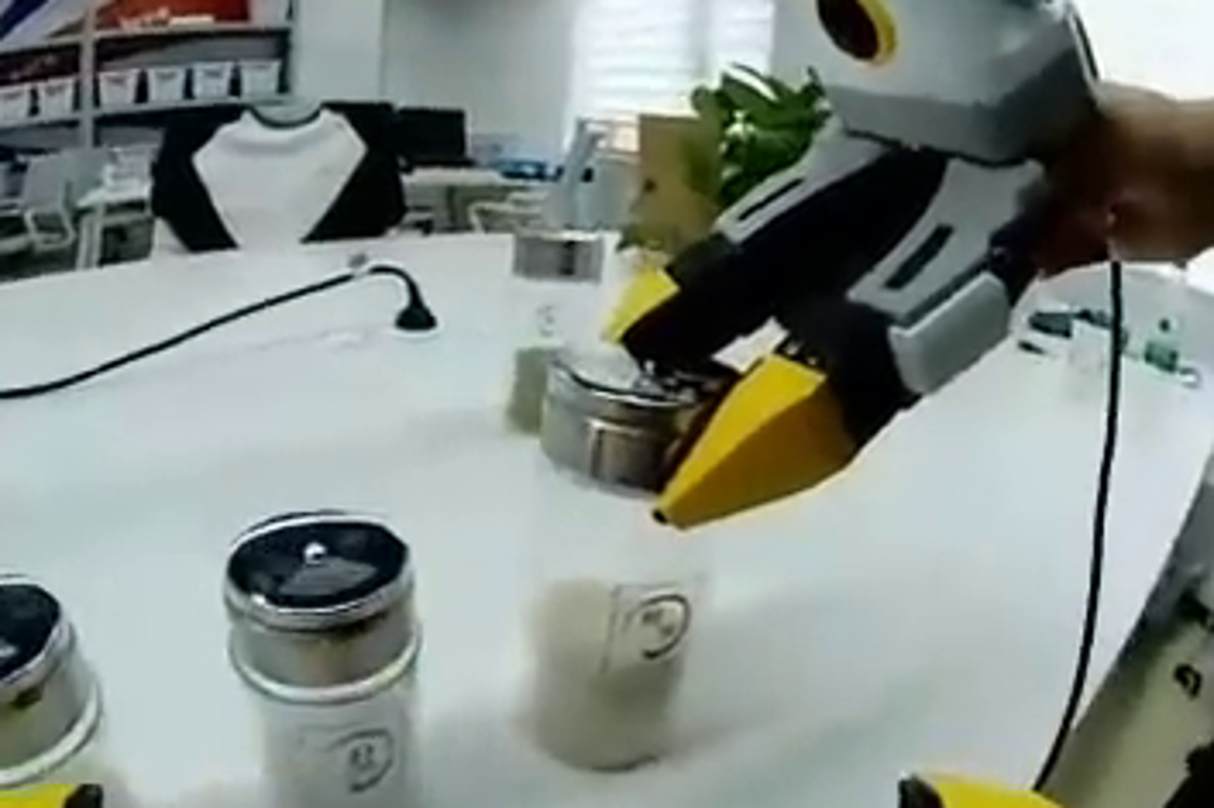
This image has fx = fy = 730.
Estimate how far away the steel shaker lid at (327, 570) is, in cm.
16.3
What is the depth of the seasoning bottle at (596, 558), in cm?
20.0
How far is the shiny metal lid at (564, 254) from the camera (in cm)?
44.3
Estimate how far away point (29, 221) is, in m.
3.22
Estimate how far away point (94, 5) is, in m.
3.50
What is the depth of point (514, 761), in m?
0.22
